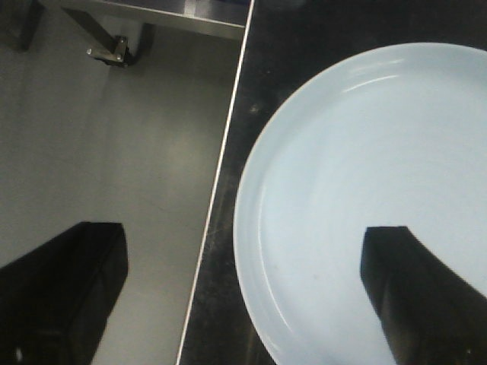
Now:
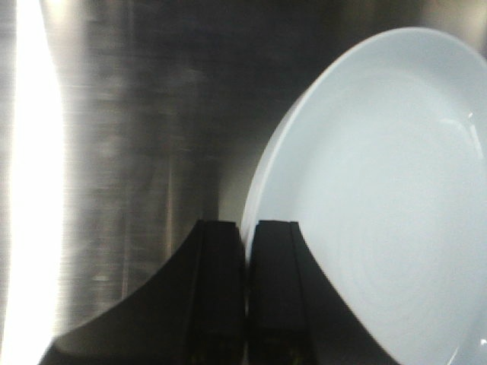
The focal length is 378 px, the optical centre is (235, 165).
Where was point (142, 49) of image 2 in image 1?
out of view
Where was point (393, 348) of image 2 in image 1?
out of view
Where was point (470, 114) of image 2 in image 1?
out of view
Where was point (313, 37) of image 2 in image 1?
out of view
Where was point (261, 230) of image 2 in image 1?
on the gripper
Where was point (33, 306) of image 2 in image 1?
[305, 172]
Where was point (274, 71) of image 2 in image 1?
out of view
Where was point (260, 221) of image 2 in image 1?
on the gripper
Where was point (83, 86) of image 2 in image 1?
out of view
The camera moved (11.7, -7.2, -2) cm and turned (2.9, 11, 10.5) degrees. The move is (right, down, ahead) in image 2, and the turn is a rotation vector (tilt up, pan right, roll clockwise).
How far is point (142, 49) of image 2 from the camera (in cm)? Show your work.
Same point in image 1: out of view, so can't triangulate
Estimated depth ~ 25.3 cm
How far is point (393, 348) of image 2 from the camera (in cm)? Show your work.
Same point in image 1: out of view, so can't triangulate
Estimated depth ~ 16.2 cm
